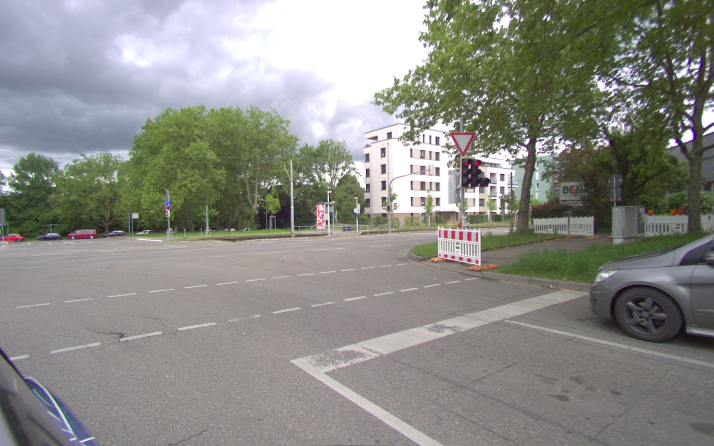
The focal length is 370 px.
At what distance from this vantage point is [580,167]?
2564 centimetres

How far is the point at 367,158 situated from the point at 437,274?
6362cm

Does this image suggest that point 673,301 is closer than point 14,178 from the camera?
Yes

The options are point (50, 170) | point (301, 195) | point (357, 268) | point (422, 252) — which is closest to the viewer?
point (357, 268)

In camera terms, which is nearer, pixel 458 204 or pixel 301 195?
pixel 301 195

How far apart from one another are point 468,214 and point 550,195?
153 ft

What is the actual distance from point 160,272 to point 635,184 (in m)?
25.2

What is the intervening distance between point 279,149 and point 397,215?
2302cm

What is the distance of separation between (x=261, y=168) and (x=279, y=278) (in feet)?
186

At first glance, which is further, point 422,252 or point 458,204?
point 458,204

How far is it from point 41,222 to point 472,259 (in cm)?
9069

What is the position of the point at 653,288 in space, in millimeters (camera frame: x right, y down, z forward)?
(3520, 753, 4319)

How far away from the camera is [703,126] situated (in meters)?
14.0

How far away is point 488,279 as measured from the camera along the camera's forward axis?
8616 millimetres

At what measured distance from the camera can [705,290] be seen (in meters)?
3.92

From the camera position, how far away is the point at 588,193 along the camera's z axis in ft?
77.9

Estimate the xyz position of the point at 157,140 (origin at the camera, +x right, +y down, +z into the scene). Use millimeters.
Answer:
(-25165, -10182, 48020)

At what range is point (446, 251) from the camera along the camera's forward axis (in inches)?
546

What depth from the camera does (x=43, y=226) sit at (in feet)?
243

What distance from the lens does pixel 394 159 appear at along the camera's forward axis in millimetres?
64950

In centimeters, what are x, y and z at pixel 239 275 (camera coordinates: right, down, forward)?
(-305, 141, 1010)

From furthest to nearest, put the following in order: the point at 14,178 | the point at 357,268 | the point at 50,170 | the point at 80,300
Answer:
the point at 50,170
the point at 14,178
the point at 357,268
the point at 80,300

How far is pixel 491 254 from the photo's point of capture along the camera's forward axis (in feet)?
44.5
